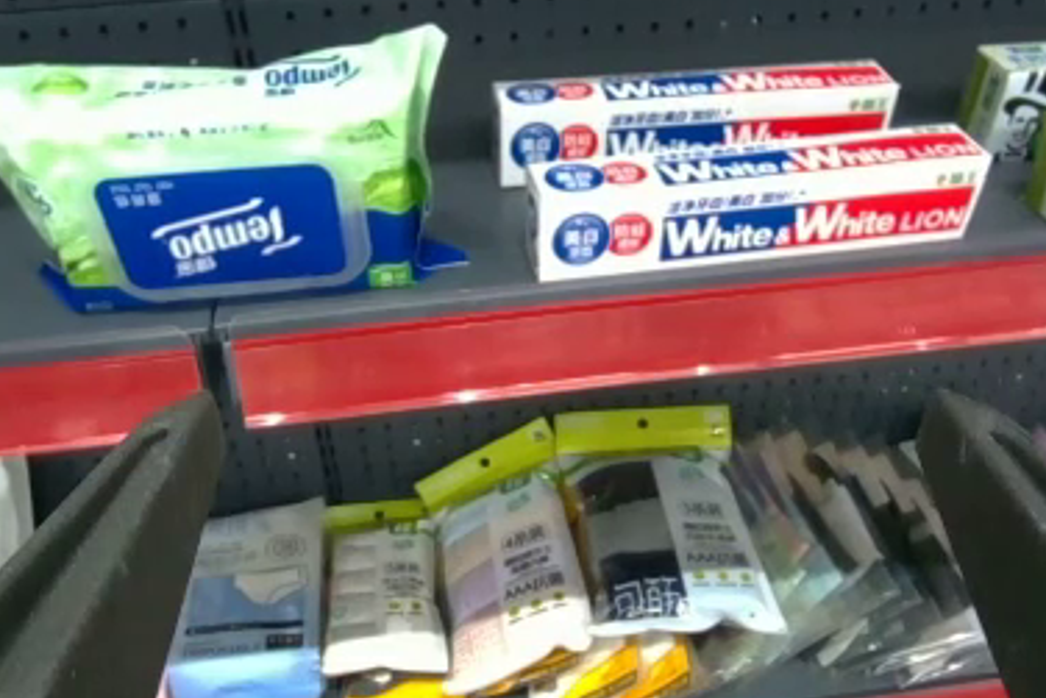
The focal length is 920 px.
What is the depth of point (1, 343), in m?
0.402
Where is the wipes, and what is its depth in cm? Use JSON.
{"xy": [210, 162], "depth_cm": 36.2}
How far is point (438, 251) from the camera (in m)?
0.434
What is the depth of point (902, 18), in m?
0.631
